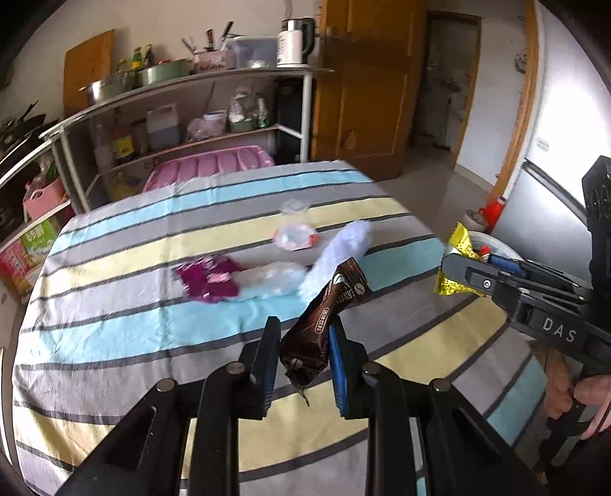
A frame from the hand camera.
depth of pixel <496, 186>
In cm, please. -> Its depth is about 93.7 cm.
So how far is pixel <159, 241> from pixel <131, 258>, in cm? -> Around 4.1 cm.
How far off is pixel <131, 258> from whoever took this picture, in cm? -> Estimated at 22.4 cm.
How much distance lies between pixel <264, 105> and pixel <227, 379>, point to point, in cm? -> Roughly 127.0 cm in a straight line.
Guess how far pixel <264, 105> is from the lens. In cm, please. -> 100.2 cm.
distance from camera to pixel <308, 333>, in cm? -> Roughly 11.3 cm.
Depth of pixel <227, 379> from the viewer, in cm? -> Close to 6.9 cm.
What distance is pixel <159, 241> from the camera at, in cm? -> Around 24.7 cm.
